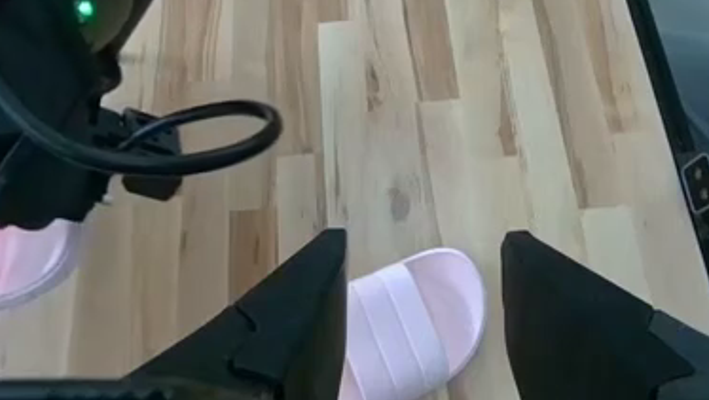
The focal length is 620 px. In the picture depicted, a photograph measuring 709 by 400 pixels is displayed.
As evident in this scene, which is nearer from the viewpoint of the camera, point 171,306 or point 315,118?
point 171,306

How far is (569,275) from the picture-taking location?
8.5 centimetres

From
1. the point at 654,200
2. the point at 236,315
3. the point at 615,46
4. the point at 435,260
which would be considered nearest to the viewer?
the point at 236,315

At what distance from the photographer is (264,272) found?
0.539 meters

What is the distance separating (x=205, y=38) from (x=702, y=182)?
19.01 inches

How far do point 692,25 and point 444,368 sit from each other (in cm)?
158.9

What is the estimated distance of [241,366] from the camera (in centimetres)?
6.2

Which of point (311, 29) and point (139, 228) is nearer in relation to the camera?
point (139, 228)

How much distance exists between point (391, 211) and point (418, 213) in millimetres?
24

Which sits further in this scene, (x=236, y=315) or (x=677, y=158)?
(x=677, y=158)

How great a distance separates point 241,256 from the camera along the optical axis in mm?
544

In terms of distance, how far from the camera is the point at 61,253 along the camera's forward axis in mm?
383

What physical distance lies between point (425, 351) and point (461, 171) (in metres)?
0.178

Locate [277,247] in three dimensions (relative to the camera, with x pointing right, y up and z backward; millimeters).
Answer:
(-67, -41, -545)

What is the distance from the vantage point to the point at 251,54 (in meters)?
0.613

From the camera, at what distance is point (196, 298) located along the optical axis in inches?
21.05

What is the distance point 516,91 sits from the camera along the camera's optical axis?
0.578 m

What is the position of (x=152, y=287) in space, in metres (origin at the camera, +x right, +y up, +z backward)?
(-0.173, -0.074, -0.541)

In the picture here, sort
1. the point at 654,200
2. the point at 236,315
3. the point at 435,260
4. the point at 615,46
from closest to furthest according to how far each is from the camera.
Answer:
the point at 236,315 → the point at 435,260 → the point at 654,200 → the point at 615,46

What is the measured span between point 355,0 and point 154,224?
0.298m

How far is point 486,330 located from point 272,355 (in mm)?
467

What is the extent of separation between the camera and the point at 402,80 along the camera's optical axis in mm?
591

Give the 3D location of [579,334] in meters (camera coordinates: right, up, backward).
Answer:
(0.027, -0.016, -0.073)
